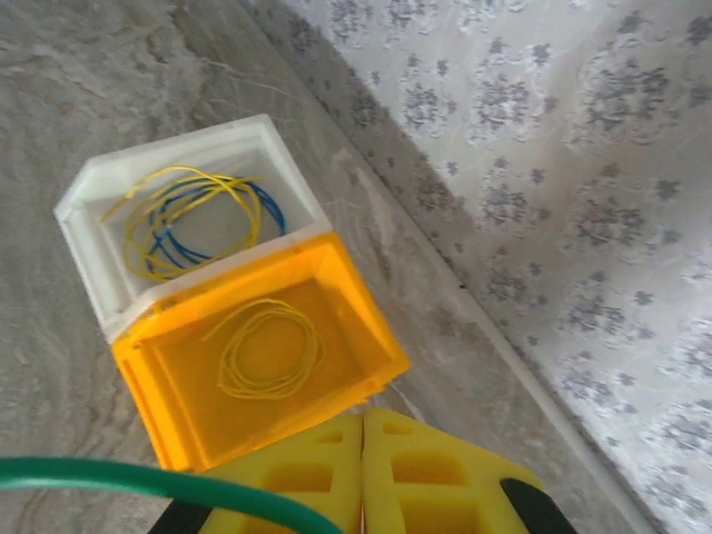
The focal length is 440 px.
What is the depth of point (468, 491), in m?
0.061
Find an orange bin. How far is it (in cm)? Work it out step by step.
Position in the image: (201, 427)
Opposite edges: (137, 404), (375, 305)
Span in pixels = √((375 − 137)² + (404 − 305)²) = 258 px
Real span ≈ 18.3 cm
Depth = focal length × real span / span in pixels = 440 × 18.3 / 258 = 31.2 cm
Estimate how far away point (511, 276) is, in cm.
40.6
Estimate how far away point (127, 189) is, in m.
0.349
